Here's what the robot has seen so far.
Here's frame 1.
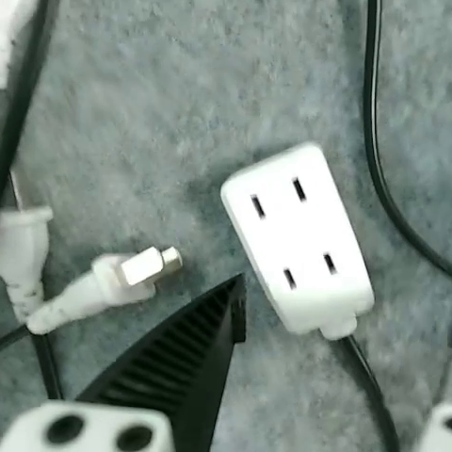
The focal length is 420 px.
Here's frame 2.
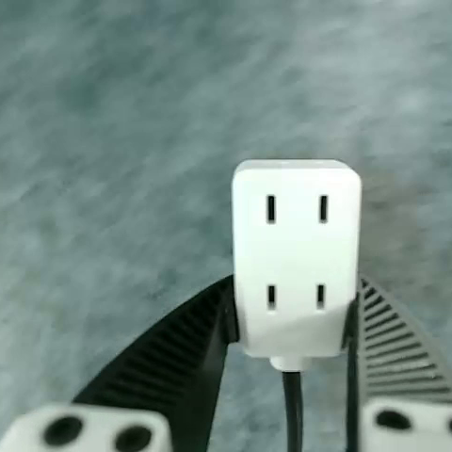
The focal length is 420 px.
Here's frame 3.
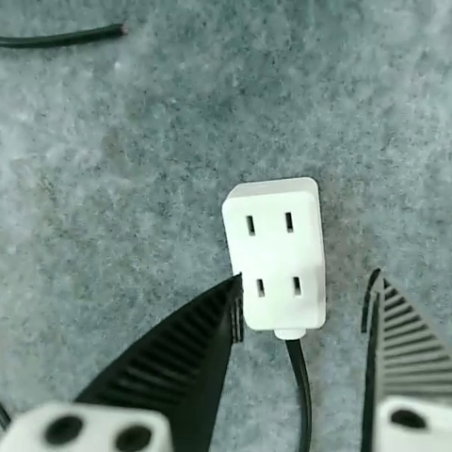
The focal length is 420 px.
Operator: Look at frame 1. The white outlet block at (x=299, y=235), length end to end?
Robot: Around 0.058 m long.
